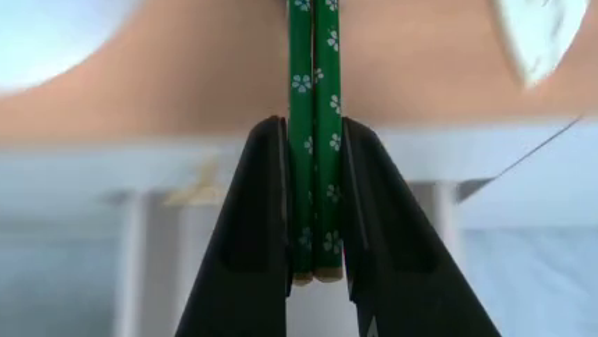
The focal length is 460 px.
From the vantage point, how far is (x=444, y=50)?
9.37 inches

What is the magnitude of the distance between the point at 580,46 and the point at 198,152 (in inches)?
8.14

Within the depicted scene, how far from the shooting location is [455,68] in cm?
23.4

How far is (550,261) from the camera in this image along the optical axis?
2.922ft

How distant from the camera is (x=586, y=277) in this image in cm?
88.2

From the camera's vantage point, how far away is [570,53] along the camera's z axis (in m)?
0.23

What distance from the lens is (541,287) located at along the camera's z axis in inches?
34.98

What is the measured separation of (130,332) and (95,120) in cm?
27.4

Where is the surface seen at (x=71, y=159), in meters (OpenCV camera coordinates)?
(-0.132, -0.005, 0.256)

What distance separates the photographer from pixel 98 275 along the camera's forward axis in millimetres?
972

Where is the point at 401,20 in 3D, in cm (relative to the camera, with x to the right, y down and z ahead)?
(5.5, -8.1, 24.5)

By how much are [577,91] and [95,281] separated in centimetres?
98.5

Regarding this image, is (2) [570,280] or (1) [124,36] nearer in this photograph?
(1) [124,36]

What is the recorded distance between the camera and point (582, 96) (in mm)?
226

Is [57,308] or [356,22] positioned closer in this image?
[356,22]

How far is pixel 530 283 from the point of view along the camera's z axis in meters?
0.89

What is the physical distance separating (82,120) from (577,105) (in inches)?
10.01

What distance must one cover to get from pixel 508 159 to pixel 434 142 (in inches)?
2.72

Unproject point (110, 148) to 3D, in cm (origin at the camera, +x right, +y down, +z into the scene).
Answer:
(-10.2, -1.1, 23.9)

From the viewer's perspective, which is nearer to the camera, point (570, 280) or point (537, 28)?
point (537, 28)

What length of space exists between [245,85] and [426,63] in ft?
0.31
